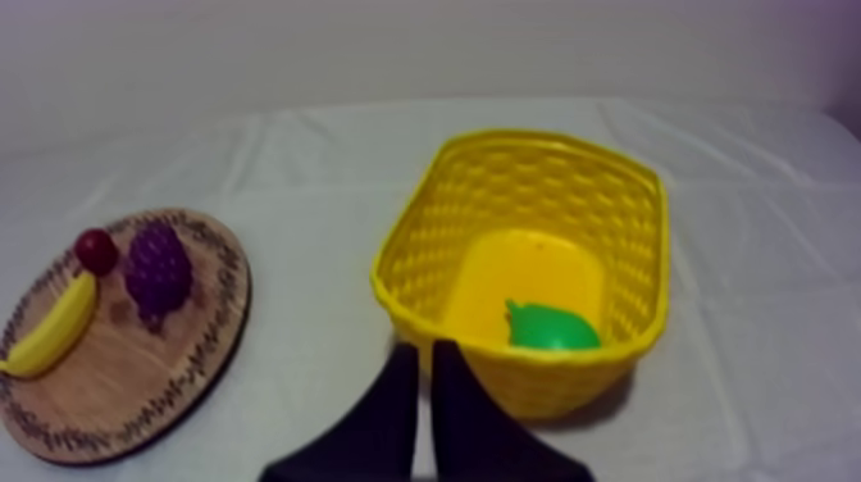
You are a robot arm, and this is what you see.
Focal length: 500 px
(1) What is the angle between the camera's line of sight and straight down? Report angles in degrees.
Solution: 46°
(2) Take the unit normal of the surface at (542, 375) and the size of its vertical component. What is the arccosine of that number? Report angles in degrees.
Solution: 85°
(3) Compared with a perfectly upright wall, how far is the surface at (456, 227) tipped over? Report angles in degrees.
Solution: 14°
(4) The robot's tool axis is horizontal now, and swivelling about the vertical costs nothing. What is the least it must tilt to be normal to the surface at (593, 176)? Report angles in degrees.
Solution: 4°
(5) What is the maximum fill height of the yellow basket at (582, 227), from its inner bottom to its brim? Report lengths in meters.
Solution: 0.106 m
